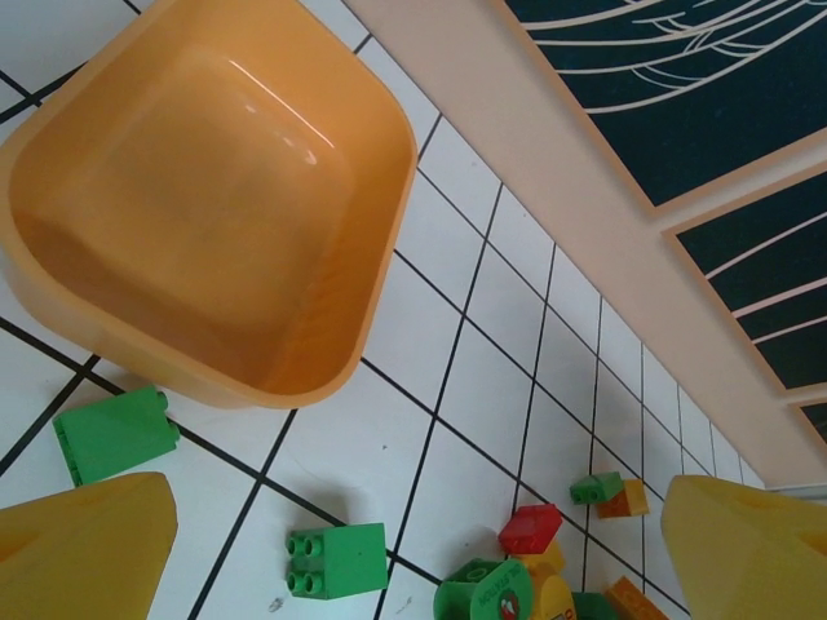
Toward the green plastic brick seen at (596,490), the orange container seen at (204,193) must move in the image in this vertical direction: down.
The green plastic brick seen at (596,490) is out of line with the gripper, and to fix that it must be moved in the image to the left.
Sliding the orange container seen at (204,193) over to the green lego brick seen at (337,562) would move it in the image in this vertical direction: down.
In the image, the sideways direction away from the orange container seen at (204,193) for the gripper is right.
The depth of the green plastic brick seen at (596,490) relative to the orange container seen at (204,193), from the camera's perspective: farther.
